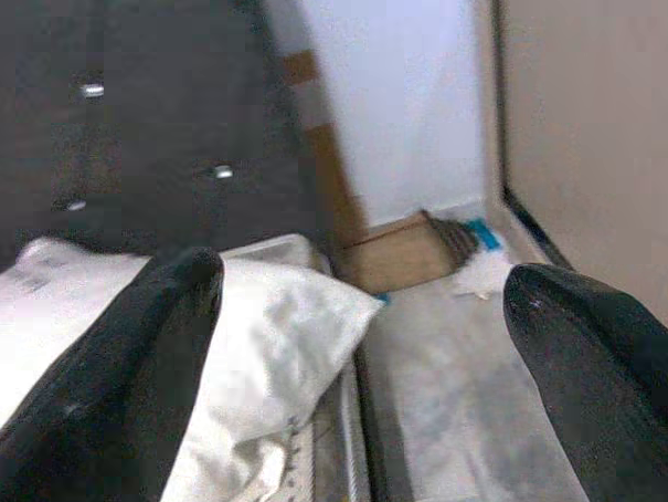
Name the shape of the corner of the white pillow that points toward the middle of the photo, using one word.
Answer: Triangular
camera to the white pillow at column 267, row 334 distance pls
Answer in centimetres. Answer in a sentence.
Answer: In camera coordinates, the white pillow at column 267, row 334 has a depth of 48.1 centimetres.
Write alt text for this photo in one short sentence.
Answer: Two black gripper fingers frame a white pillow beside a dark padded panel, with cardboard on the floor in the corner of a room.
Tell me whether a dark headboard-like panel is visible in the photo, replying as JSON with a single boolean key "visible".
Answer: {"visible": true}
